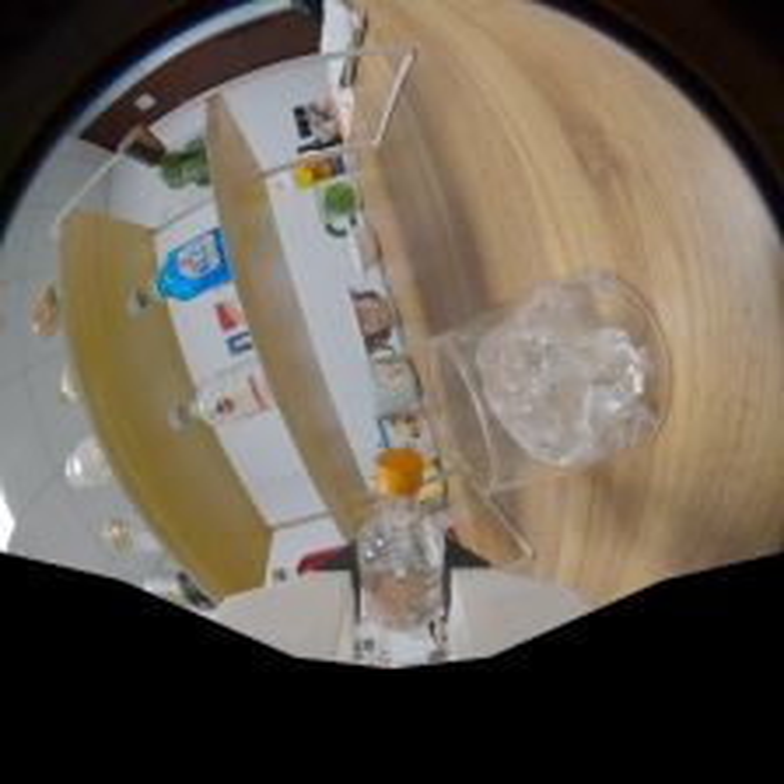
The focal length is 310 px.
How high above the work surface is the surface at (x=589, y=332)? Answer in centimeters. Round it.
3 centimeters.
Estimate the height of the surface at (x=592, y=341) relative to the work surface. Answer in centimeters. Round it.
3 centimeters.
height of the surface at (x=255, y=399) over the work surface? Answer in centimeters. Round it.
18 centimeters.
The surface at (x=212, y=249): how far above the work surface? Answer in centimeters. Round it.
17 centimeters.
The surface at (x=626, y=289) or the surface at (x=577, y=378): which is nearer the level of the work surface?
The surface at (x=626, y=289).
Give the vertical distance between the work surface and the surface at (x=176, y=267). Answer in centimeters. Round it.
20 centimeters.
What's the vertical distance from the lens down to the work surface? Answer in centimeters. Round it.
11 centimeters.
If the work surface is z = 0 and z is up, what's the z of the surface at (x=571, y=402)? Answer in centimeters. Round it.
5 centimeters.
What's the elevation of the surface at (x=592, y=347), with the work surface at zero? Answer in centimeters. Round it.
3 centimeters.
